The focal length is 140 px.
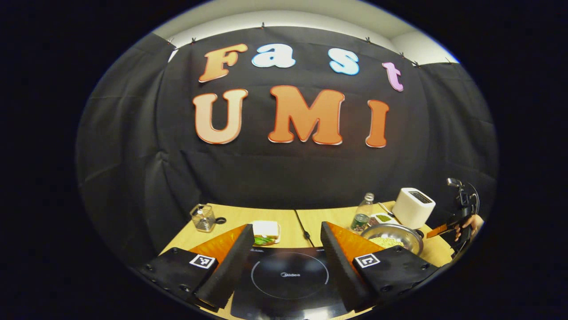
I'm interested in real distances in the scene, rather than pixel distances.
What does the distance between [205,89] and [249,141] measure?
0.44 meters

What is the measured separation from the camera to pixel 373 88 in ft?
1.93

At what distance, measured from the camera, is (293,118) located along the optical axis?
0.65 metres

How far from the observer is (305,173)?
722 mm

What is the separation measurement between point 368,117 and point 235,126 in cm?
71.1

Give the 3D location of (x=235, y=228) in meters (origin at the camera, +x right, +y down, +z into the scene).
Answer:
(-0.048, 0.078, 0.126)

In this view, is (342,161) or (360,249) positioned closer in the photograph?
(360,249)

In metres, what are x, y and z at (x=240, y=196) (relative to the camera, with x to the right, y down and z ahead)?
(-0.240, 0.225, 0.770)

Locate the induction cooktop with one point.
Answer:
(289,278)

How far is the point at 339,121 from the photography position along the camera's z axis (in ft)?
2.12

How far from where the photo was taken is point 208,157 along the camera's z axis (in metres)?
0.71

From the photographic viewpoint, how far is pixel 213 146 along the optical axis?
69.3 centimetres

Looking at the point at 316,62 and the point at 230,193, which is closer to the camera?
the point at 316,62

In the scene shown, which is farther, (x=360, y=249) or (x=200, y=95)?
(x=200, y=95)

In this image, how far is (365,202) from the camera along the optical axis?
41.6 cm

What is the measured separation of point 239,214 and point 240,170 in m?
0.26

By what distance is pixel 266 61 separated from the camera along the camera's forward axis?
572mm

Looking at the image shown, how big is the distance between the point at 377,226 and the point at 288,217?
414 mm
